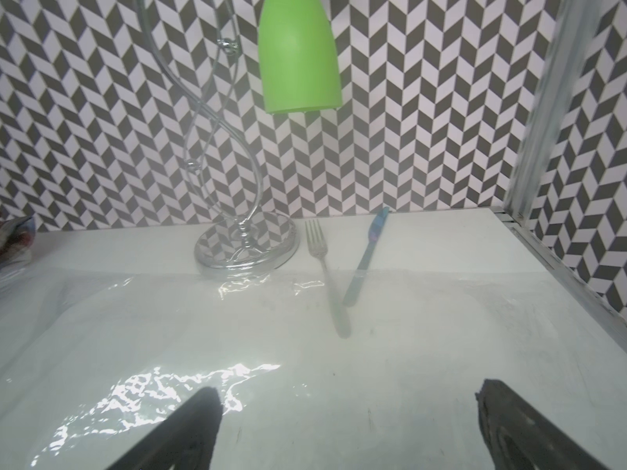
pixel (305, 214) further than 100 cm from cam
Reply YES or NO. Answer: NO.
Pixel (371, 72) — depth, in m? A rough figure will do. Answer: 0.36 m.
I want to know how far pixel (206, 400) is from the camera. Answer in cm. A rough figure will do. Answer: 9 cm.
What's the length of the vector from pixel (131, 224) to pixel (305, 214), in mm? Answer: 330 mm.
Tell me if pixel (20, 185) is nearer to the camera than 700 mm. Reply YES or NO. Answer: YES.
